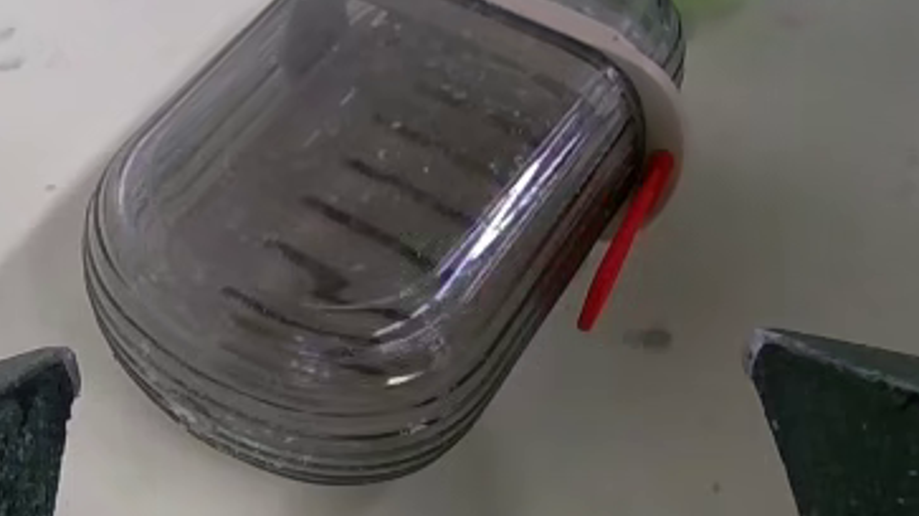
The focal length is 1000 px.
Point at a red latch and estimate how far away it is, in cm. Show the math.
Location: (618, 244)
Edges: (582, 330), (671, 151)
Span in pixels = sqrt((671 - 582)^2 + (330 - 151)^2) = 200 px
Physical span ≈ 3.2 cm
Depth = focal length * physical span / span in pixels = 1000 * 3.2 / 200 = 16.0 cm
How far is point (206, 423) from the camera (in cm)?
13.5
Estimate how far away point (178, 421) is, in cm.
14.2
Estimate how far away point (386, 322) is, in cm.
12.6
